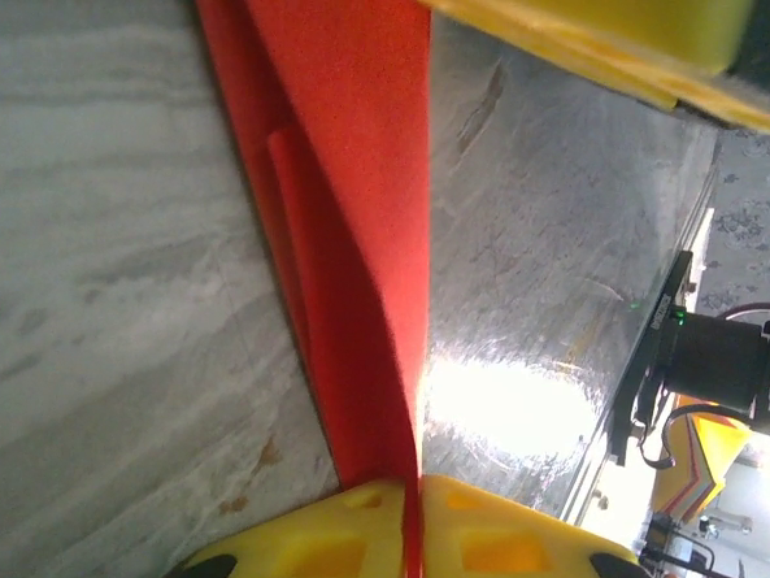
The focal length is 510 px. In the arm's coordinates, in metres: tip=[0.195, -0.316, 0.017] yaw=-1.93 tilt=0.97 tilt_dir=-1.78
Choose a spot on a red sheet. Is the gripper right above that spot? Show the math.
Red sheet: at (322, 77)
Going straight down, the gripper lands at: (372, 486)
Error right in the image ≈ -0.016 m
Error up in the image ≈ 0.071 m
Image right, in the arm's axes = (cos(yaw), sin(yaw)) = (cos(-1.93), sin(-1.93)) = (-0.352, -0.936)
Image up, in the arm's axes = (-sin(yaw), cos(yaw)) = (0.936, -0.352)
Move = error right · image right + error up · image up = -0.016 · (-0.352, -0.936) + 0.071 · (0.936, -0.352) = (0.072, -0.010) m
New position = tip + move = (0.195, -0.316) + (0.072, -0.010) = (0.267, -0.326) m
Distance to move = √(0.072² + (-0.010)²) = 0.073 m
Lined up (within 0.02 m)? 0.073 ≥ 0.02, so no
